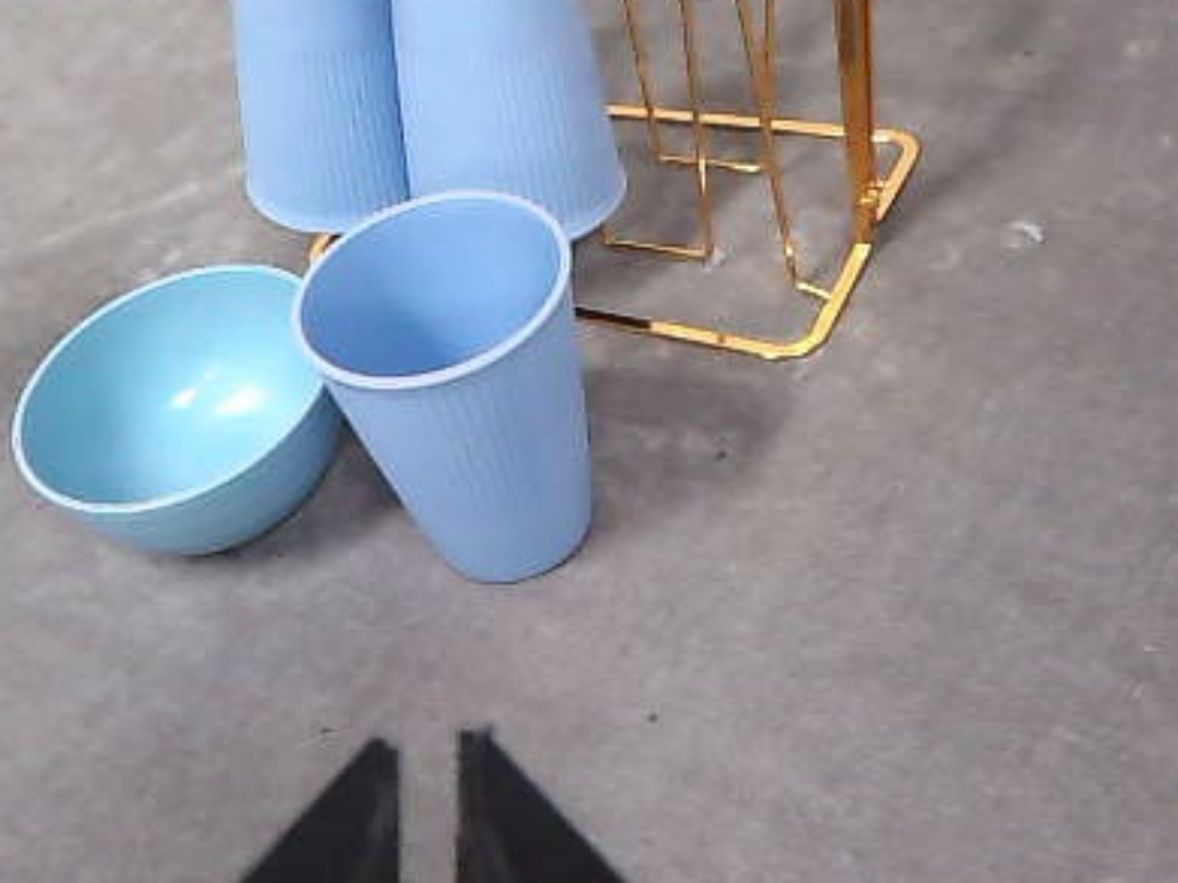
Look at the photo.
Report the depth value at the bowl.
~20.5 inches
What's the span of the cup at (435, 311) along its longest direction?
~4.7 inches
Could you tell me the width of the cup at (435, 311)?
~2.8 inches
